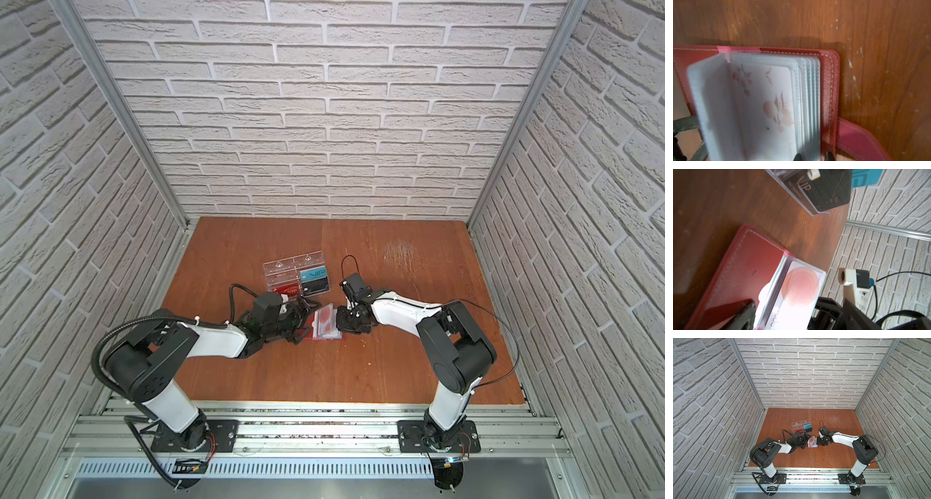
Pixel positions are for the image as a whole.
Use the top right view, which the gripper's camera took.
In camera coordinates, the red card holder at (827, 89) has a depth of 8.3 cm.
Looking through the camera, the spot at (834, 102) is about 8.4 cm away.
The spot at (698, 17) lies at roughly 13.0 cm from the camera.
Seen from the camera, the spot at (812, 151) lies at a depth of 9.0 cm.
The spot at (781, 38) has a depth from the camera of 9.7 cm.
